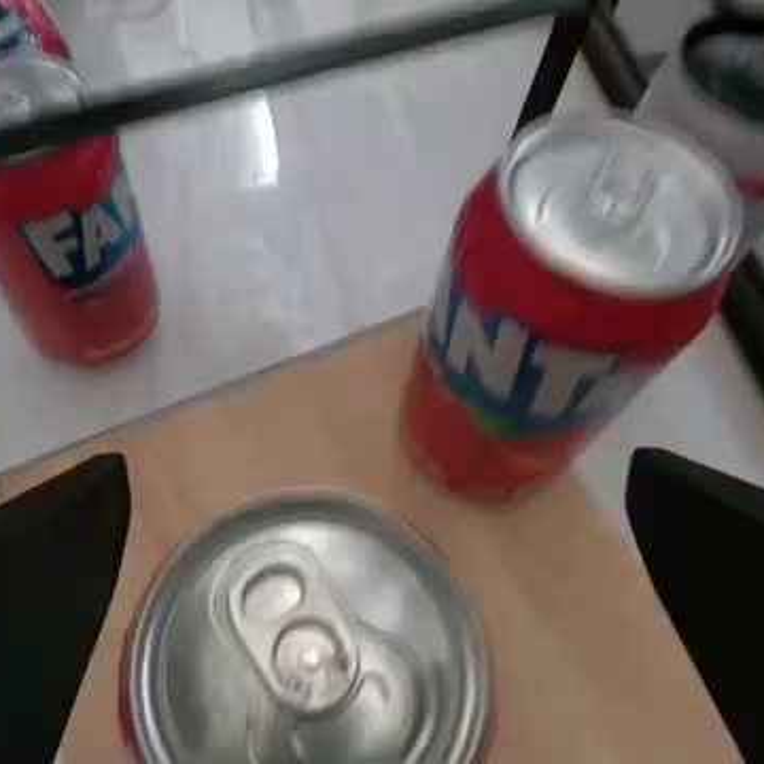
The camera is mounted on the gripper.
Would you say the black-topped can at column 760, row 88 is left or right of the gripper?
right

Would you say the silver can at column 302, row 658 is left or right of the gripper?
left

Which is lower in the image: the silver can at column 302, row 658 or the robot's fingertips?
the silver can at column 302, row 658

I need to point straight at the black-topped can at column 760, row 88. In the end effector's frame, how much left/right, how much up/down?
right 0.124 meters, then up 0.066 meters

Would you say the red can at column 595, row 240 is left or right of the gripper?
right

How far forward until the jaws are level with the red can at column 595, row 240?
0.060 meters

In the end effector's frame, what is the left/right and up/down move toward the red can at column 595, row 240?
right 0.052 meters, then up 0.031 meters

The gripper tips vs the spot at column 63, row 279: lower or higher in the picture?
lower

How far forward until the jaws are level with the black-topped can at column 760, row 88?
0.128 meters

